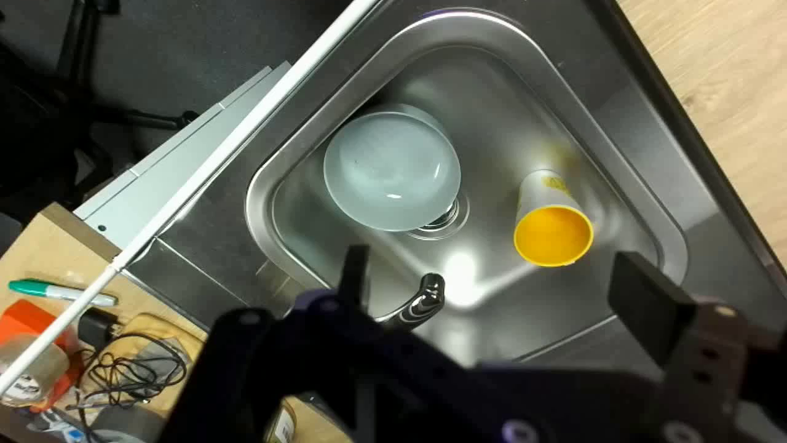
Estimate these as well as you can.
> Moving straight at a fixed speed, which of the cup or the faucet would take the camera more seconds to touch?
the cup
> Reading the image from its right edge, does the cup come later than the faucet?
no
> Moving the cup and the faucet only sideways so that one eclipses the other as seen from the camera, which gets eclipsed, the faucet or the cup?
the cup
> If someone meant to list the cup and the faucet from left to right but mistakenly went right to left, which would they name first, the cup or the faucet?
the cup
